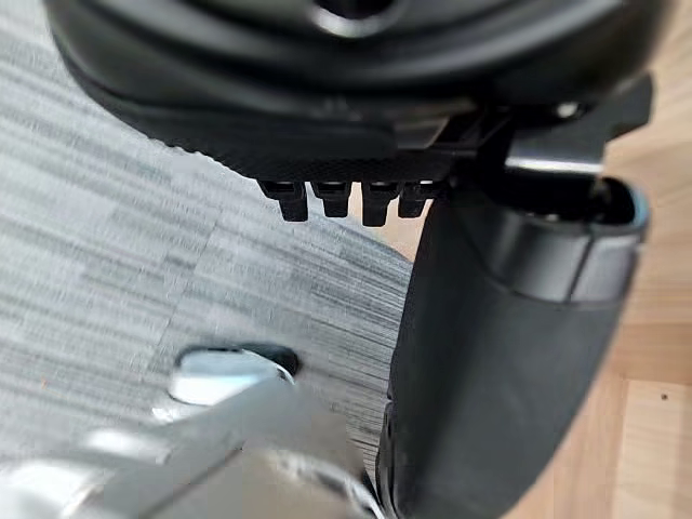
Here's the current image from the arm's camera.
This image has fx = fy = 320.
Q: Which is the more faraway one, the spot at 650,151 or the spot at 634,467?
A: the spot at 634,467
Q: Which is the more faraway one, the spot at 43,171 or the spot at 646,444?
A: the spot at 646,444
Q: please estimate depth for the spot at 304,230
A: 62.1 centimeters
